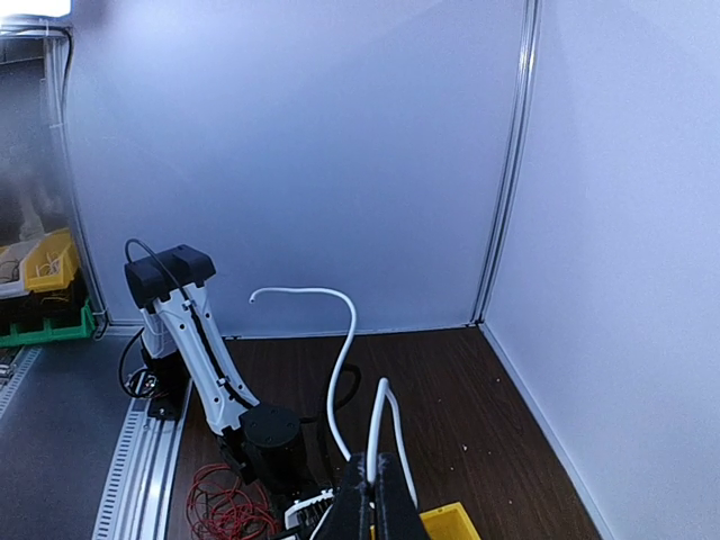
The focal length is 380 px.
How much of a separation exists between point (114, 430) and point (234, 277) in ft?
1.444

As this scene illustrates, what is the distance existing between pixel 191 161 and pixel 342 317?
51.5cm

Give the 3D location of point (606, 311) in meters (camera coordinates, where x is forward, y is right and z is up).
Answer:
(0.560, 0.412, -0.074)

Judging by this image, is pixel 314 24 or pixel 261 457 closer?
pixel 261 457

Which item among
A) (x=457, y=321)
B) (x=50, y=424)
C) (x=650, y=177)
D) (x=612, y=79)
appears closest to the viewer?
(x=650, y=177)

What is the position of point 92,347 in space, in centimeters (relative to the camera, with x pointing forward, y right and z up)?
(76.5, -67.4, -19.6)

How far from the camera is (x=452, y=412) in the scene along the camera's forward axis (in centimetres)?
72.2

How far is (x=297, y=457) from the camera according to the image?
13.52 inches

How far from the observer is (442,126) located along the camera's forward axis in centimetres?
76.8

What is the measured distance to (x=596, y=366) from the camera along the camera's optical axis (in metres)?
0.575

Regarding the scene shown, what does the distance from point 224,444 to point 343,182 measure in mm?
568

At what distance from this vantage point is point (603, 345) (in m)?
0.563

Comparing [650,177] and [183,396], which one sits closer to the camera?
[650,177]

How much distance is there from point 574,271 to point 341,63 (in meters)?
0.598

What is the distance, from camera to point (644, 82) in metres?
0.428

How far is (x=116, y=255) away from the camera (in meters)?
0.769

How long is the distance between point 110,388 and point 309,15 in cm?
86.5

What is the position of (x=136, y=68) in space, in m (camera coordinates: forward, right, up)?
(0.588, -0.451, 0.394)

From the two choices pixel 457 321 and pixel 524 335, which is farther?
pixel 457 321

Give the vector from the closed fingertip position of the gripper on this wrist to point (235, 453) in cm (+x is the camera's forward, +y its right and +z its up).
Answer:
(29.2, -15.0, -15.8)

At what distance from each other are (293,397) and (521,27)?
0.929 meters

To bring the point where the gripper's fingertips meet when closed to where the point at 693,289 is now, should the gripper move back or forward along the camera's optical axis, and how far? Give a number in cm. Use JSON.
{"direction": "forward", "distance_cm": 29.0}

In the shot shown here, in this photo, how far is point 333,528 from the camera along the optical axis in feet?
0.198

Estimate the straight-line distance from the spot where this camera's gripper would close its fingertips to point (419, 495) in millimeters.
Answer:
571

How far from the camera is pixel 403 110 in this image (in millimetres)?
738

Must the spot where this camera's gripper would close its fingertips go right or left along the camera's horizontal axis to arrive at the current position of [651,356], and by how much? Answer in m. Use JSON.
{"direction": "right", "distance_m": 0.429}

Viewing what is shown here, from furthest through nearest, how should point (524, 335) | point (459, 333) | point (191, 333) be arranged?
point (459, 333)
point (524, 335)
point (191, 333)
